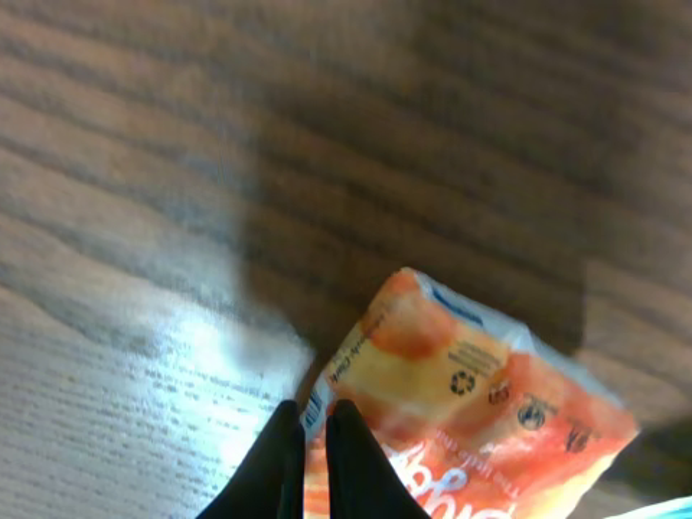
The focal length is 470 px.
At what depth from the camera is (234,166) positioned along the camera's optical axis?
10.5 cm

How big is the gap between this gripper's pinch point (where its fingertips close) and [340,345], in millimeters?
24

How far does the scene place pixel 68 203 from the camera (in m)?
0.105

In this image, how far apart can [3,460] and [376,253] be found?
0.373ft

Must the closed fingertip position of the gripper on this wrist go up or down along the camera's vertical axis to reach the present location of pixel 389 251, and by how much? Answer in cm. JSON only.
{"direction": "up", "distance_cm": 3.6}

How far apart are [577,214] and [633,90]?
0.093 feet

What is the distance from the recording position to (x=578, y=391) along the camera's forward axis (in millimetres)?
102

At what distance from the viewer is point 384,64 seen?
102mm

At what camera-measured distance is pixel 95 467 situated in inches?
4.70

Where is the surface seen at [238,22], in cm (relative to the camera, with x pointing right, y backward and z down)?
(-2.3, -9.9, -5.1)

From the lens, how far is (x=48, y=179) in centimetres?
10.4

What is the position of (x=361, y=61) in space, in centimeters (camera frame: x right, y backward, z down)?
(0.3, -10.2, -4.3)

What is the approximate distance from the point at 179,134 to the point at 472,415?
0.287ft

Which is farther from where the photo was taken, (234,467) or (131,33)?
(234,467)

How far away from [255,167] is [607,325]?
0.091 meters

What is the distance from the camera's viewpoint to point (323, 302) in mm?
112

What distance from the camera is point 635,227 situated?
11.1 centimetres

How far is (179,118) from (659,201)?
0.360 ft

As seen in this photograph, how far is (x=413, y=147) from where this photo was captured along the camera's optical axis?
10.6 cm

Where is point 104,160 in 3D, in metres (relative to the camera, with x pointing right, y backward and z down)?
(-0.056, -0.104, -0.023)

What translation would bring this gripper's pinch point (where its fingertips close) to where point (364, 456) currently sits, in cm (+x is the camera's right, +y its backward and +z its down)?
(1.0, 2.6, -0.5)

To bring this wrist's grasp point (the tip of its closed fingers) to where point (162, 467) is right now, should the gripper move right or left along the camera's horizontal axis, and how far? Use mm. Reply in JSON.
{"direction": "left", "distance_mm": 41}

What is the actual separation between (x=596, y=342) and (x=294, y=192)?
0.081 meters
